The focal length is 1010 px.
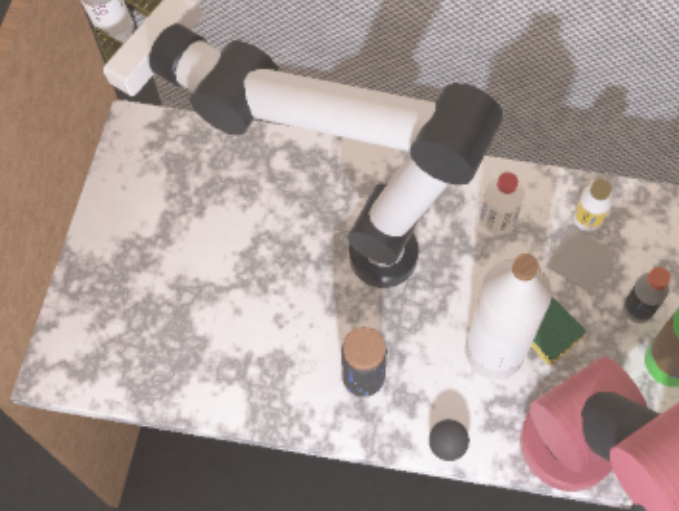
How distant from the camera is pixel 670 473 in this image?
1.057 m

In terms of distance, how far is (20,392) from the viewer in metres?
1.471

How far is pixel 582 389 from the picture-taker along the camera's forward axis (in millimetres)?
1256

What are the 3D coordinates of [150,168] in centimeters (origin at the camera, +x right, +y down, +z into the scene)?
(-30.3, -14.0, 162.0)

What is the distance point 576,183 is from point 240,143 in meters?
0.547

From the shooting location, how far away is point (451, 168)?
1.127 meters

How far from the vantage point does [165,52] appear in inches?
48.74

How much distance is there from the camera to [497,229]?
1.545 m

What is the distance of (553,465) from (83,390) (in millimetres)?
670

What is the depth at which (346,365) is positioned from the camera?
4.468ft

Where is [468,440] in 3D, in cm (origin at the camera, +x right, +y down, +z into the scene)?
(17.8, 25.3, 139.1)

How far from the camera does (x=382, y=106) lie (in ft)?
3.768

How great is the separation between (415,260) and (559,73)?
1.460ft

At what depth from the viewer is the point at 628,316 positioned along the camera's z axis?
1.495 metres

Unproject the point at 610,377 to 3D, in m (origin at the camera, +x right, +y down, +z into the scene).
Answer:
(0.340, 0.152, 1.258)
